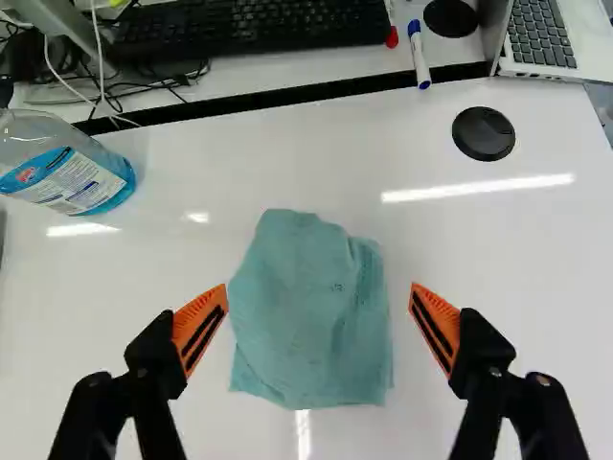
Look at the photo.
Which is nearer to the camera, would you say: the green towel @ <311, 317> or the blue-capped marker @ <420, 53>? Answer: green towel
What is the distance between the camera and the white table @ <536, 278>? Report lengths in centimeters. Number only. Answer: 29.0
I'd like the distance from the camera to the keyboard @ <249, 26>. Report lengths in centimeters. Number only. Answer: 34.8
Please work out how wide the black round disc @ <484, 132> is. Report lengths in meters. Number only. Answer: 0.091
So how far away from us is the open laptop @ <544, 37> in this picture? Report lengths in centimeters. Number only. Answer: 33.9
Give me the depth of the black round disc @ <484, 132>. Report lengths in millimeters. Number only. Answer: 331
